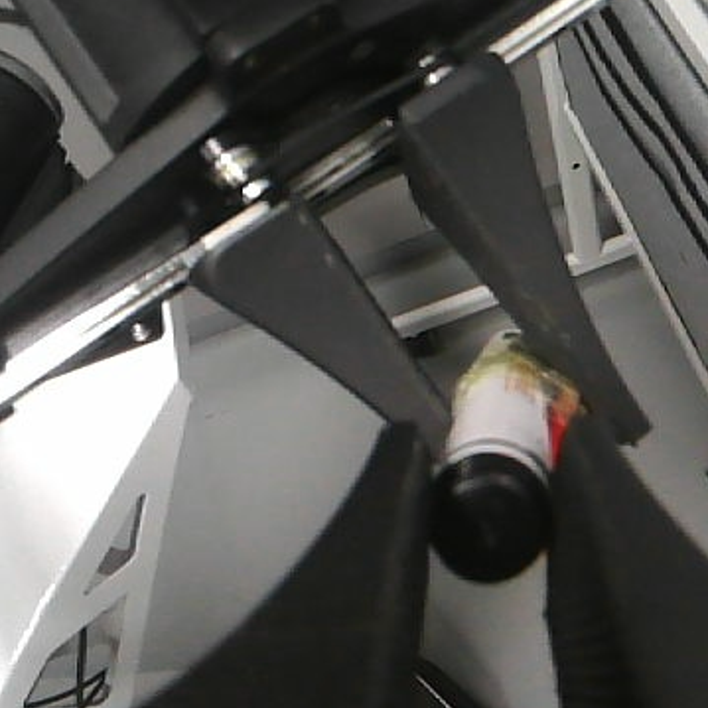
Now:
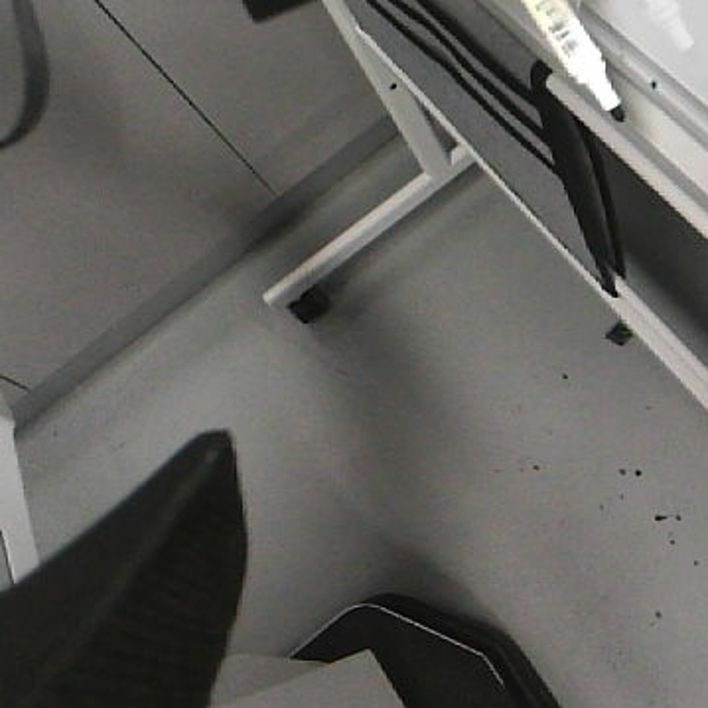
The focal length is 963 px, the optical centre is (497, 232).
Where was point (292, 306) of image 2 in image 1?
[410, 339]
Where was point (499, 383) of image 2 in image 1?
hidden
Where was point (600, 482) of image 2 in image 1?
hidden
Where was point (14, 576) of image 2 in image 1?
[135, 543]
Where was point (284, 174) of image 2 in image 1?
hidden
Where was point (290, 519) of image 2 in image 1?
hidden
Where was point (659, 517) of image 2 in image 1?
out of view
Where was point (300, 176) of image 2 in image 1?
hidden
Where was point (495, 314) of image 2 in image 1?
hidden
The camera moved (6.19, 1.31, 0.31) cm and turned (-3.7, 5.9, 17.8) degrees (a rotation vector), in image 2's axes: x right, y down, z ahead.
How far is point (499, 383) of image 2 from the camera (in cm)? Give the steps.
In image 1: hidden, so can't triangulate
Estimated depth: about 124.5 cm
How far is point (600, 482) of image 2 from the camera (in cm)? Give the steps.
In image 1: hidden, so can't triangulate
Estimated depth: about 115.4 cm
